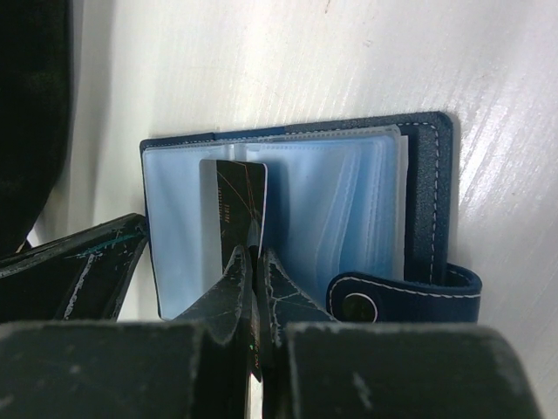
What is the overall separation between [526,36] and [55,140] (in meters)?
0.29

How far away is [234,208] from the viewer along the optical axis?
0.503ft

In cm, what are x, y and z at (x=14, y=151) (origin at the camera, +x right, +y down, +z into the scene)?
(-18.2, -4.0, 24.9)

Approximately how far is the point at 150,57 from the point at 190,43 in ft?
0.12

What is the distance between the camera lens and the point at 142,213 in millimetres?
223

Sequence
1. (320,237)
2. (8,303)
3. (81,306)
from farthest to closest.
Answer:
(81,306) → (8,303) → (320,237)

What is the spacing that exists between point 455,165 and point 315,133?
46 mm

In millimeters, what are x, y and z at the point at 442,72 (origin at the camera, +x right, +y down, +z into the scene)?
(44, -37, 104)

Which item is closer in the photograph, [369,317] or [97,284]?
[369,317]

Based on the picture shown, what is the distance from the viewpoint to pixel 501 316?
10.2 cm

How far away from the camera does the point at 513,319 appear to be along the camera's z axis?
3.97 inches

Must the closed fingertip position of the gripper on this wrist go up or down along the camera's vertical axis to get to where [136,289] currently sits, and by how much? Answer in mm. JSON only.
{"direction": "down", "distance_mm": 34}

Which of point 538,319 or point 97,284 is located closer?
point 538,319

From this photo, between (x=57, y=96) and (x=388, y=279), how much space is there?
255mm

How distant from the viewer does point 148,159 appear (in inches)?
7.61

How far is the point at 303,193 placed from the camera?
0.423ft

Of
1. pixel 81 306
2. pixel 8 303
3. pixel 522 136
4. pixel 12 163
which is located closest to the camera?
pixel 522 136

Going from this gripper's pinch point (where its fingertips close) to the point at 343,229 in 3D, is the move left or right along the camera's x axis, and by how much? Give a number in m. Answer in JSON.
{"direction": "right", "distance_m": 0.029}

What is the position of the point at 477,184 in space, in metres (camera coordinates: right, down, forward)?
(0.052, -0.007, 0.102)

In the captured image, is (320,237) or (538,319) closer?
(538,319)

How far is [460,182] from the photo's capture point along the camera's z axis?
0.10 m

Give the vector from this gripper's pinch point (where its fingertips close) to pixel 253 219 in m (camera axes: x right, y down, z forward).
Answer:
(-0.001, -0.013, -0.005)

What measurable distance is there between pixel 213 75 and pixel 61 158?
189 millimetres

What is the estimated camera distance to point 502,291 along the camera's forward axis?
0.10 meters

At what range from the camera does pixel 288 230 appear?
136mm

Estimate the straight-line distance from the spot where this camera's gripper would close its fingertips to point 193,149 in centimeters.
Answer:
5.9

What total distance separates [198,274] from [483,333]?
0.535ft
